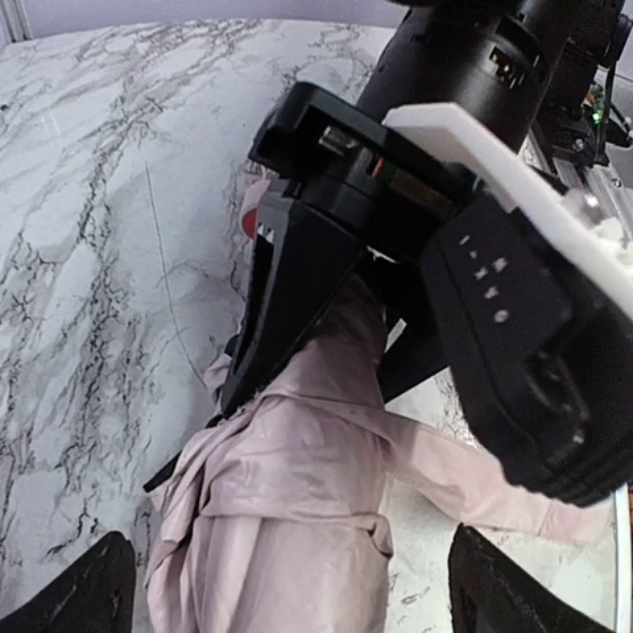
Operator: Horizontal and vertical move so the jaws point at the pink umbrella at (278, 514)? Use cm.
Robot: 0.3 cm left, then 1.0 cm up
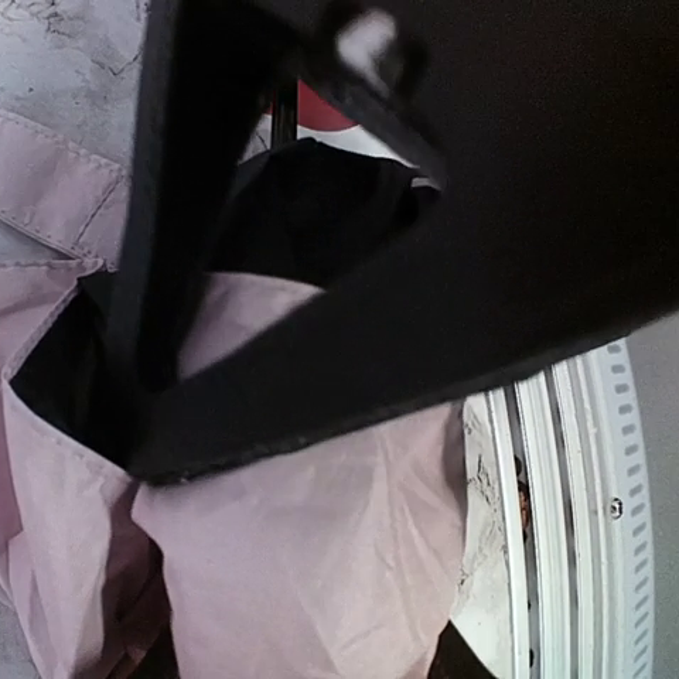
Operator: Horizontal and vertical move so the jaws point at the umbrella at (296, 566)?
(1) 0.2 cm left, then 4.1 cm up
(2) 0.2 cm left, then 4.1 cm down
Robot: 1
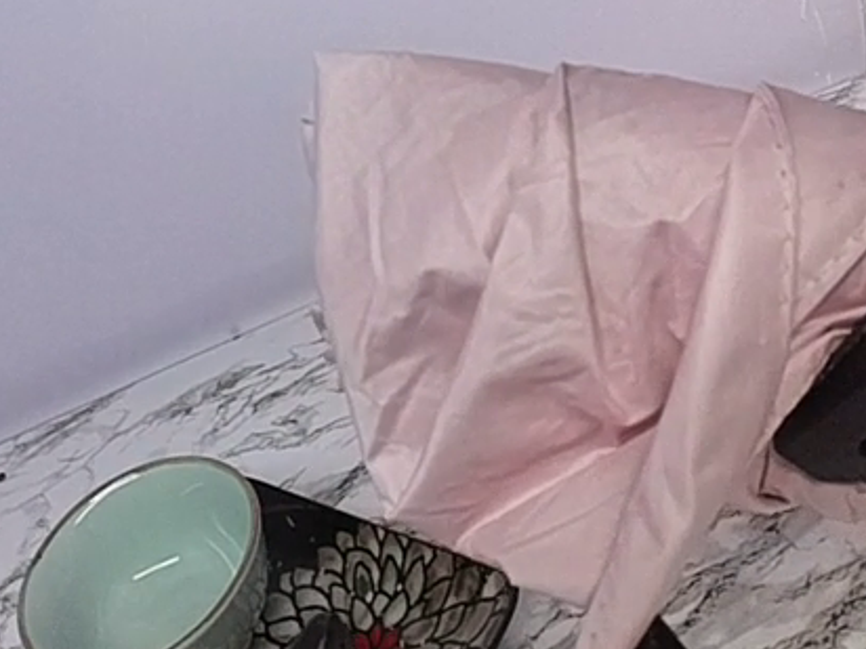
Operator: Horizontal and vertical move so the jaws point at the umbrella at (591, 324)?
(1) 1.4 cm right, then 4.4 cm up
(2) 1.4 cm right, then 4.4 cm down
Robot: 1
